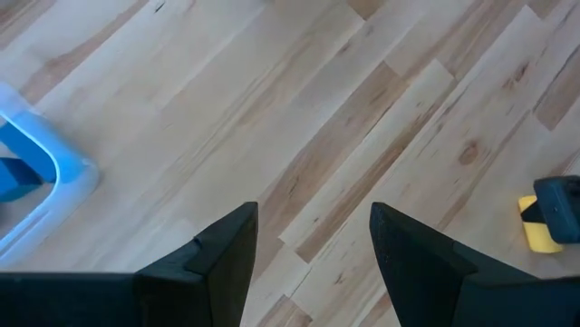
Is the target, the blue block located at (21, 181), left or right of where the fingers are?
Left

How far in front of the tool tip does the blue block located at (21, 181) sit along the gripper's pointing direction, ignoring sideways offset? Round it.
5 in

